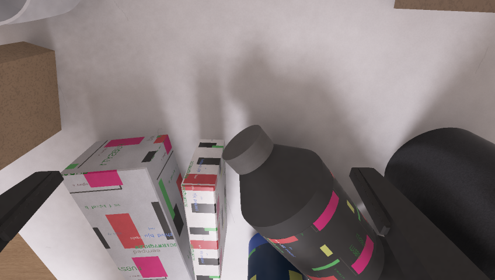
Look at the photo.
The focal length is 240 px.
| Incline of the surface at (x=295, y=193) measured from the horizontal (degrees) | 45 |
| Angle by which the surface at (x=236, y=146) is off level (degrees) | 90 |
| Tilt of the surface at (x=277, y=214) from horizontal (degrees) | 36 |
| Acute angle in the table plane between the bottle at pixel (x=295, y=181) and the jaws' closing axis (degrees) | 52 |
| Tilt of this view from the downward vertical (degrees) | 30 |
